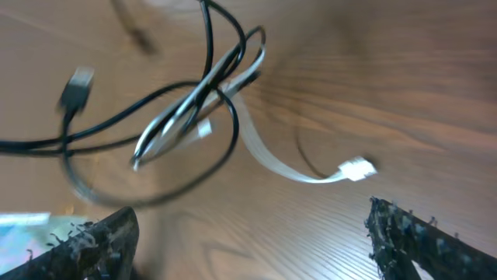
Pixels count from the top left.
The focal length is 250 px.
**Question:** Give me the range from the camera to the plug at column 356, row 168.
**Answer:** 25.7 cm

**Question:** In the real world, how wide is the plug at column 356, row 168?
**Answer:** 2.9 cm

